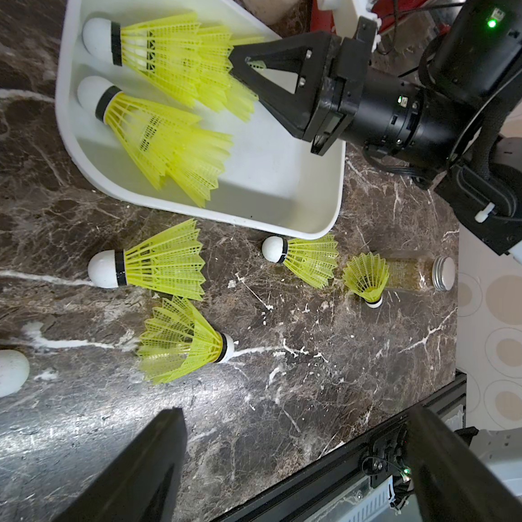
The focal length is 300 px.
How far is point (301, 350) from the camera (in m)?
0.380
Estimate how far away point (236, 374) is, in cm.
31.7
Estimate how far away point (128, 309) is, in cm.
24.8
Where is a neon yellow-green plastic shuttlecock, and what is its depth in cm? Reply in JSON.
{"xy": [180, 344], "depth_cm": 27.6}
